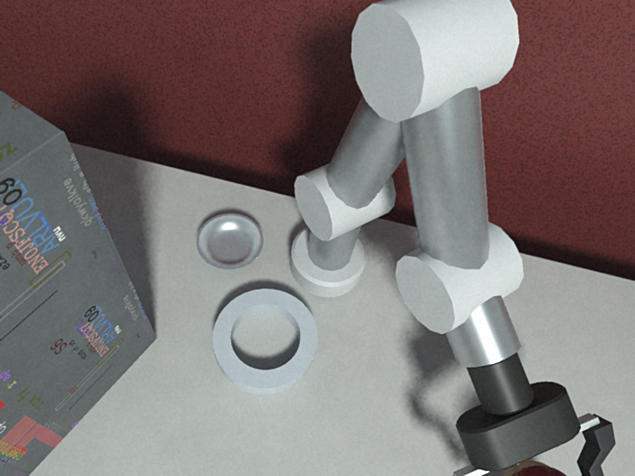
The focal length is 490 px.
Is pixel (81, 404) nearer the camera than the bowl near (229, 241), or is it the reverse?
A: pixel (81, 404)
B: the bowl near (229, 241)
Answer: A
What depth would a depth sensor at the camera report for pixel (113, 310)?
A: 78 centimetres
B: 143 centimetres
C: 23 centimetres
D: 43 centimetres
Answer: D
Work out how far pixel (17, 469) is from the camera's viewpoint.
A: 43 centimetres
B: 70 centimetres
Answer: A
